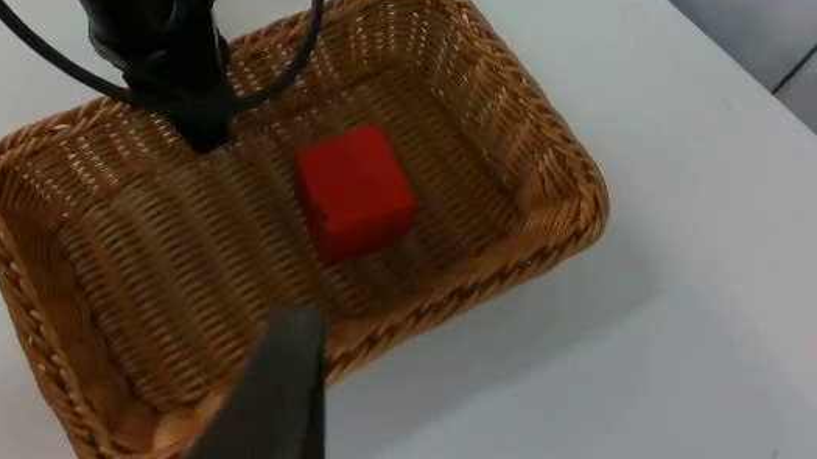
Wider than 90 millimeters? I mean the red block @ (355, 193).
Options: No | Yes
No
